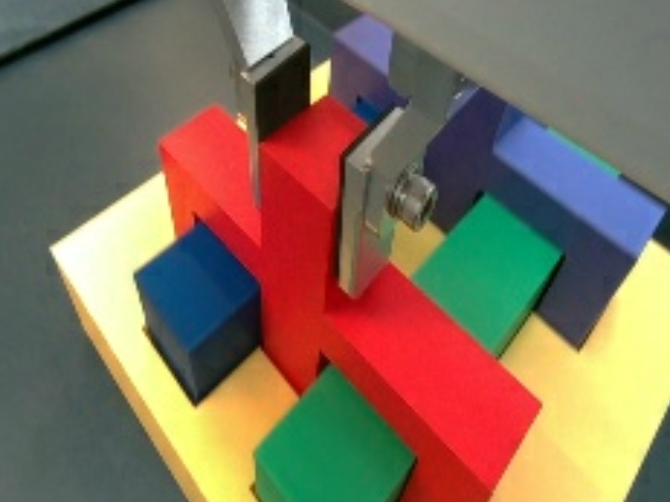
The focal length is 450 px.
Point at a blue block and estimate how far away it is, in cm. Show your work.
Location: (201, 309)
Edge pixels: (156, 345), (251, 273)
Span in the image = sqrt((251 - 156)^2 + (345 - 273)^2) = 119 px
Physical span: about 4.4 cm
Distance = focal length * physical span / span in the image = 450 * 4.4 / 119 = 16.6 cm
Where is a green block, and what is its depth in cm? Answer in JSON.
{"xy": [332, 471], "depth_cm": 14.1}
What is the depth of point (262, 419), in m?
0.18
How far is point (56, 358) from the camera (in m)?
0.25
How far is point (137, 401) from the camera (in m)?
0.20
